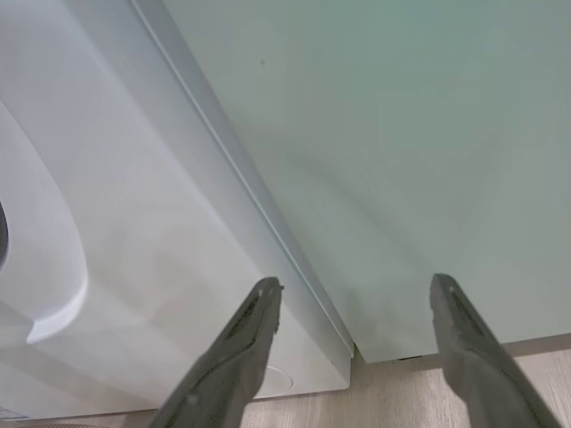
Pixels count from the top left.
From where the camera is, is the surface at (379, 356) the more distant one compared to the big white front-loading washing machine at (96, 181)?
Yes
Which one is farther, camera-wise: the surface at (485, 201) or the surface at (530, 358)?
The surface at (530, 358)
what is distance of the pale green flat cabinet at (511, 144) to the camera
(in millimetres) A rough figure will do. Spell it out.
One hundred ninety-six millimetres
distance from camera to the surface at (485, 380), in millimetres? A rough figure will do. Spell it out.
Sixty-three millimetres
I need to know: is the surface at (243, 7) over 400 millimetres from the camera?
No
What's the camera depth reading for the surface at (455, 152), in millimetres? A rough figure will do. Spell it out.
Two hundred five millimetres
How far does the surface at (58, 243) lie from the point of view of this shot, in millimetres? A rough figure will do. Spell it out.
Three hundred twenty-five millimetres
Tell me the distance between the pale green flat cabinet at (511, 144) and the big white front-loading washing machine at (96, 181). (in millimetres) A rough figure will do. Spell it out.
Two hundred fifty millimetres
